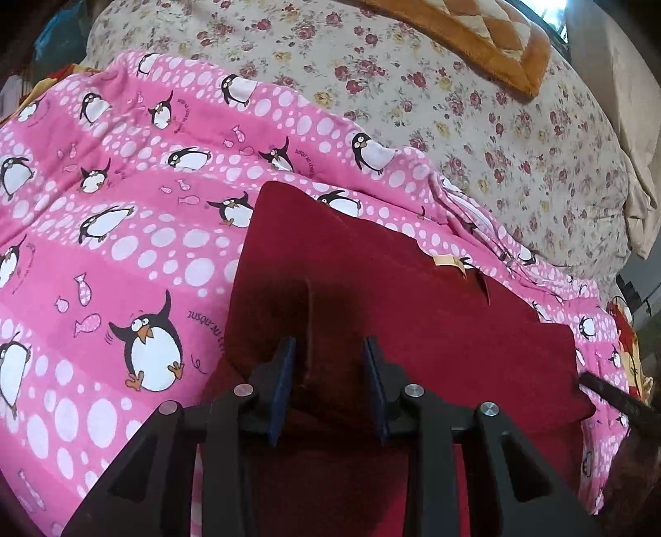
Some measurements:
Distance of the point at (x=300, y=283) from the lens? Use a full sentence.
The point at (x=300, y=283) lies at roughly 13.4 cm from the camera.
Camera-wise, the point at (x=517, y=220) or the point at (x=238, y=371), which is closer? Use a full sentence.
Between the point at (x=517, y=220) and the point at (x=238, y=371), the one closer to the camera is the point at (x=238, y=371).
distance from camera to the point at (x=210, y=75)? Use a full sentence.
Seen from the camera, the point at (x=210, y=75) lies at a depth of 22.4 cm.
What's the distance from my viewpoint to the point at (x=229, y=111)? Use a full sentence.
The point at (x=229, y=111) appears at a camera distance of 24.5 cm.
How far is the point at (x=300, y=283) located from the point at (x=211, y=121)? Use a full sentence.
The actual distance between the point at (x=300, y=283) and the point at (x=211, y=121) is close to 26.4 cm.
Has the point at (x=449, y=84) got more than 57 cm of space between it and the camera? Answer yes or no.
No
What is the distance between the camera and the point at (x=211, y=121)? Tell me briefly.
The point at (x=211, y=121) sits 24.8 cm from the camera.
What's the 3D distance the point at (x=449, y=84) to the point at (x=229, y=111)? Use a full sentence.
The direct distance between the point at (x=449, y=84) and the point at (x=229, y=111) works out to 31.6 cm.
